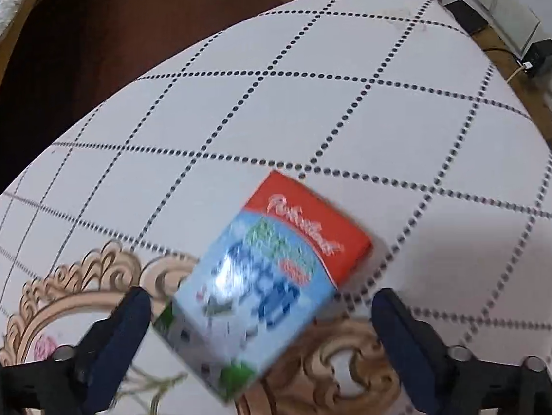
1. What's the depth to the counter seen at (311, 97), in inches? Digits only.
6.0
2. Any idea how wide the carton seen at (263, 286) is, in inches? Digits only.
1.8
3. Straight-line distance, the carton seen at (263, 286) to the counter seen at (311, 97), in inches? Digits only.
4.1
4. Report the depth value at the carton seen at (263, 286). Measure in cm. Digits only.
10.5
